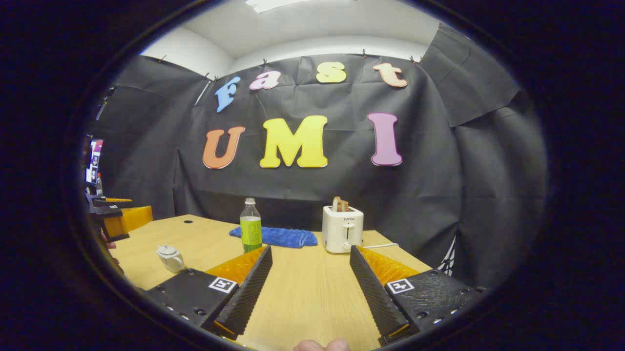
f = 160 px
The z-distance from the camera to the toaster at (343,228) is 18.7 inches.
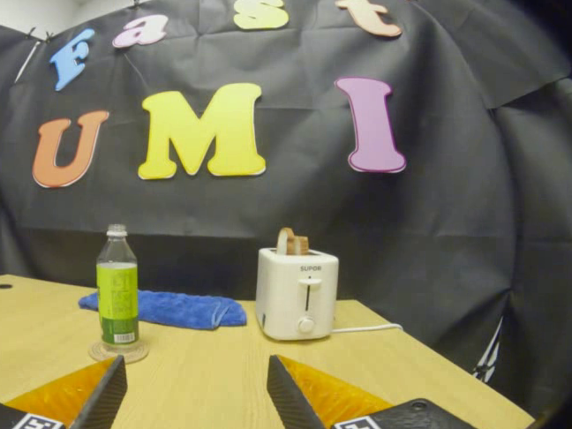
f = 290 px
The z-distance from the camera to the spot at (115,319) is 12.5 inches.
